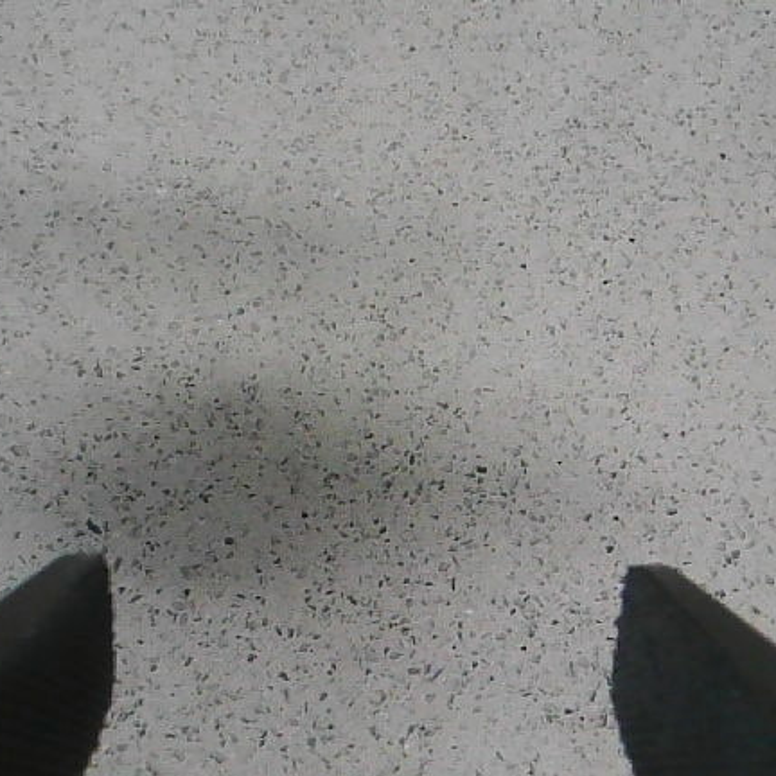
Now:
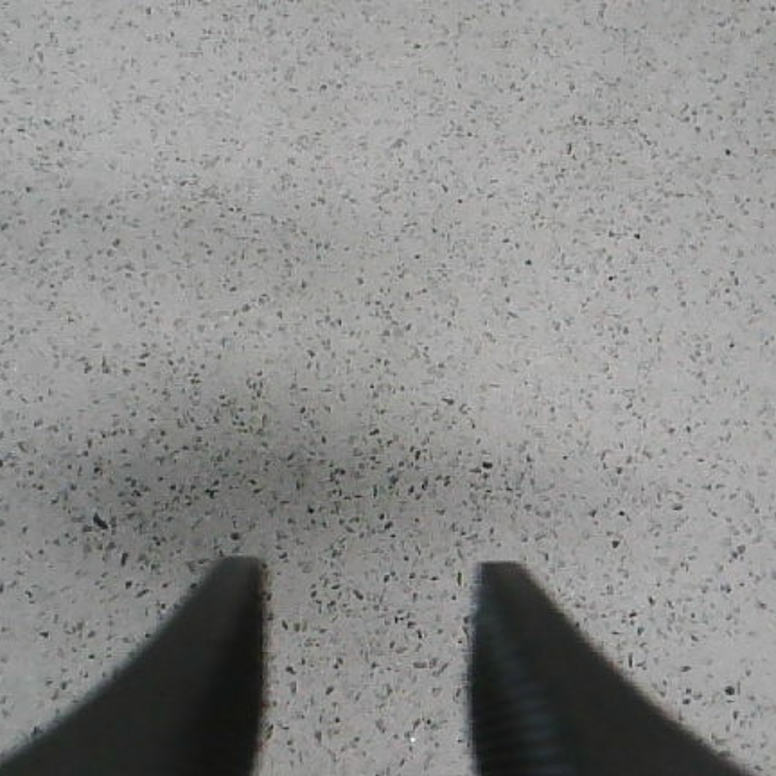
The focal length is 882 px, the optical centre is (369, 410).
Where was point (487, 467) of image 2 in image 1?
[482, 472]
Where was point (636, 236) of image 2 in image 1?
[631, 239]
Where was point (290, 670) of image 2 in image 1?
[283, 677]
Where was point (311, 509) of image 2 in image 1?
[305, 513]
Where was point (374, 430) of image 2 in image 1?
[369, 434]
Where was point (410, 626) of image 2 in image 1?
[404, 631]
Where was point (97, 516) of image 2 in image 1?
[91, 521]
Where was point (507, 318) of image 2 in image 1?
[502, 322]
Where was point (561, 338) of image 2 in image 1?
[556, 342]
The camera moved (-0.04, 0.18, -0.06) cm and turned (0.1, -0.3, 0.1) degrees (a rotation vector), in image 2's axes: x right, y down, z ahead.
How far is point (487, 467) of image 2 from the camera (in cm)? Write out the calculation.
In image 1: (482, 472)
Lens distortion: small
Corrected for the turn = (482, 472) rotated by (-0.1, 0.3, -0.1) degrees = (487, 473)
Disparity in y = 473 - 467 = 6 px, too small to triangulate
Depth ≈ 27.9 cm
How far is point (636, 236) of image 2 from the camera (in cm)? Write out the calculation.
In image 1: (631, 239)
Lens distortion: small
Corrected for the turn = (631, 239) rotated by (-0.1, 0.3, -0.1) degrees = (636, 240)
Disparity in y = 240 - 236 = 4 px, too small to triangulate
Depth ≈ 31.2 cm
